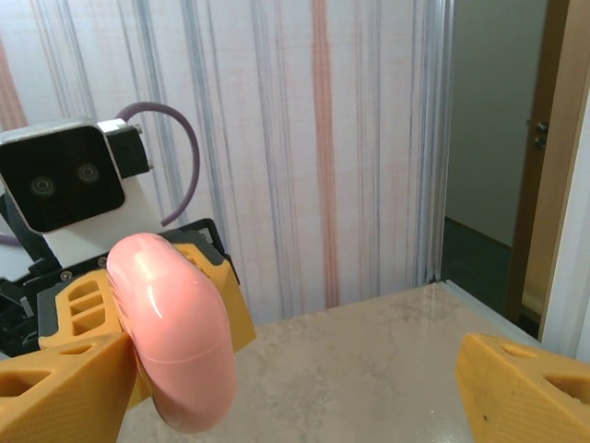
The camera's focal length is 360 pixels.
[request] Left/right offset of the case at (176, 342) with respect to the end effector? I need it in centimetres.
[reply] left: 2.6 centimetres
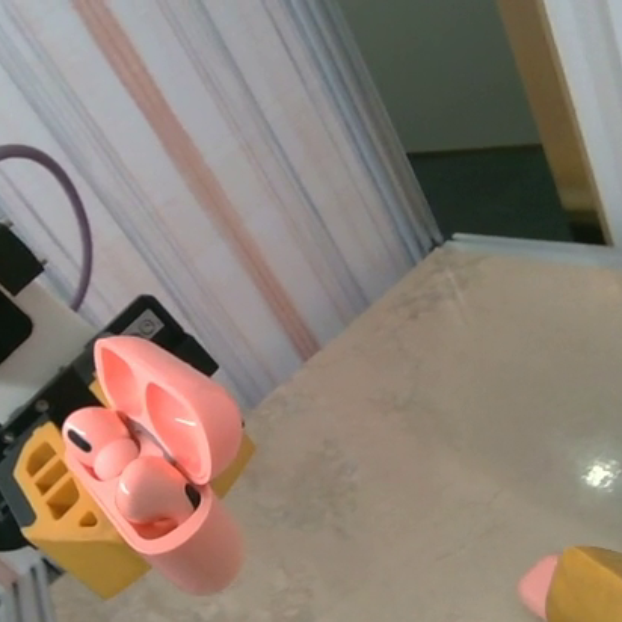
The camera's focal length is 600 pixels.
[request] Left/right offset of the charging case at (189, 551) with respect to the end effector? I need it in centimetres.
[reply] left: 1.3 centimetres
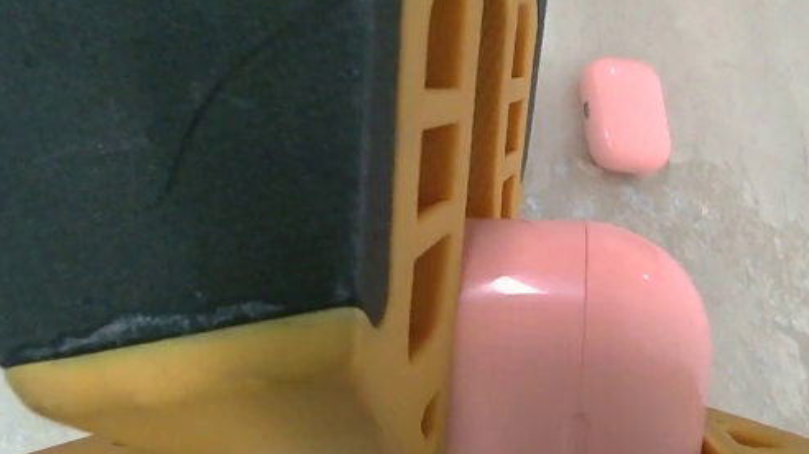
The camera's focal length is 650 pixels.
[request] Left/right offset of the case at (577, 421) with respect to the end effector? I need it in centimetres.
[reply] right: 1.4 centimetres
